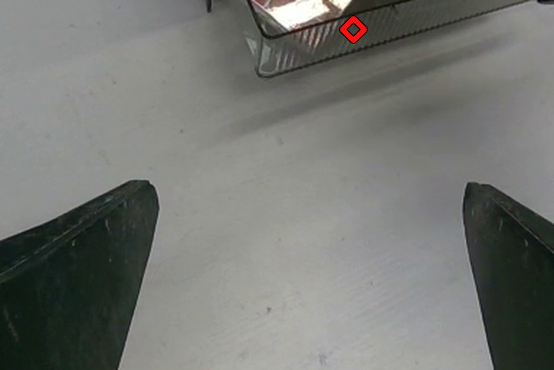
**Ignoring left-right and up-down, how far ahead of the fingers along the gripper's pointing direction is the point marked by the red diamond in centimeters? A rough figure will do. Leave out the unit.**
20

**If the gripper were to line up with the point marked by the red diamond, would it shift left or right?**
right

